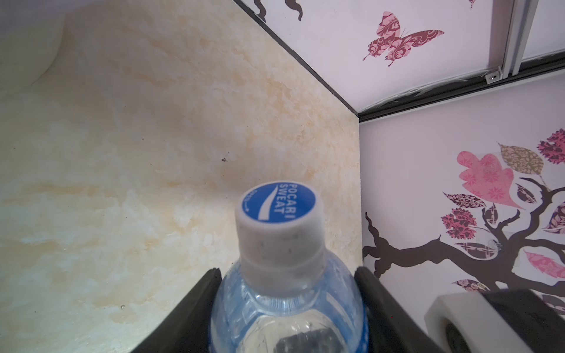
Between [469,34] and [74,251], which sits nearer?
[74,251]

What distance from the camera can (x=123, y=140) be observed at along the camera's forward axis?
0.766ft

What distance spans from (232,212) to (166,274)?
116mm

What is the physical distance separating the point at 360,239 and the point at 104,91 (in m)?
0.73

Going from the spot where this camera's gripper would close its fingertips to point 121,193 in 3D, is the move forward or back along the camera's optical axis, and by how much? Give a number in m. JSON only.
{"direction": "forward", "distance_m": 0.133}

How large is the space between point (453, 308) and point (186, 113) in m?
0.33

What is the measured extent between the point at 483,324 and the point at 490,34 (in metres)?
0.69

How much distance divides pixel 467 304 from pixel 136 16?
1.331ft

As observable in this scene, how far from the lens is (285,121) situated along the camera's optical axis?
17.99 inches

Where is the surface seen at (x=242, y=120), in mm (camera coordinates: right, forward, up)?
(-80, 367, 83)

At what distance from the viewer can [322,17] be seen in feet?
1.53

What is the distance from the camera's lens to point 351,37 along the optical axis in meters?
0.52

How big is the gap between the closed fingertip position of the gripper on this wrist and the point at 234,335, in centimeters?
2.9

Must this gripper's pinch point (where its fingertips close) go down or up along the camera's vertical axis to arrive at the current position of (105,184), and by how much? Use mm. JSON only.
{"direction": "up", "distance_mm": 34}

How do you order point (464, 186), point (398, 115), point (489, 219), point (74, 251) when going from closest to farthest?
point (74, 251) → point (489, 219) → point (464, 186) → point (398, 115)

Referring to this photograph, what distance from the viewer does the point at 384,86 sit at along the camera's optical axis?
70.1 cm

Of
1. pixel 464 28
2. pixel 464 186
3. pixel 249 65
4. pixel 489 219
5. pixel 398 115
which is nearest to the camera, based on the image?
pixel 249 65

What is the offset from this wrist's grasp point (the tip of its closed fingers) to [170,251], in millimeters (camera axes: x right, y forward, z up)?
(-151, 165, -52)

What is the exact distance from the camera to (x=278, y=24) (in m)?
0.48

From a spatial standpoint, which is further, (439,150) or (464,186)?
(439,150)

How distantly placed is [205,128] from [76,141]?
0.474 feet

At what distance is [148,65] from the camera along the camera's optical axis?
10.23 inches

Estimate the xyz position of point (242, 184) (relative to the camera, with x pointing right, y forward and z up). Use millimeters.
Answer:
(-78, 351, -28)

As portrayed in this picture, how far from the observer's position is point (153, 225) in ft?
0.81

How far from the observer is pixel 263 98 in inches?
16.24

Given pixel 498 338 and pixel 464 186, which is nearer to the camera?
pixel 498 338

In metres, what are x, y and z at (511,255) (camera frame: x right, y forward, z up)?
(0.588, 0.512, -0.214)
